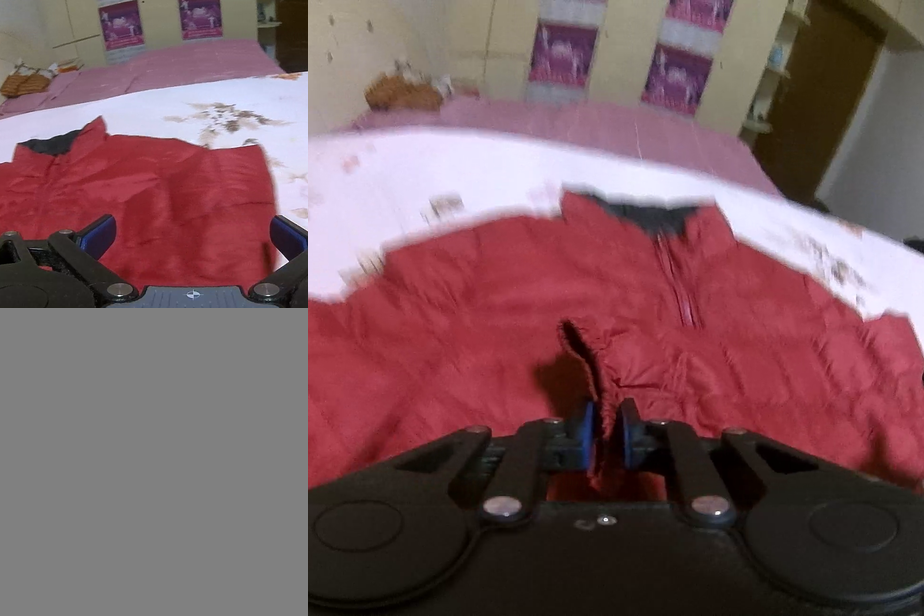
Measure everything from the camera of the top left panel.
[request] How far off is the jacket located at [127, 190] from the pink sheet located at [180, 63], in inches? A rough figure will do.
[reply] 54 in.
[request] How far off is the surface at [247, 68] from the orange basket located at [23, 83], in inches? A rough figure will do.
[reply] 62 in.
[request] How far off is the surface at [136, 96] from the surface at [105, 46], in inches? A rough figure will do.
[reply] 79 in.
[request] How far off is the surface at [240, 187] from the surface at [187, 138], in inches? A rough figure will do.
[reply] 5 in.
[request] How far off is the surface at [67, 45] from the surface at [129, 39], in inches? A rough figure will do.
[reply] 26 in.
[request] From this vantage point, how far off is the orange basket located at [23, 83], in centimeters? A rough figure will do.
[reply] 166 cm.
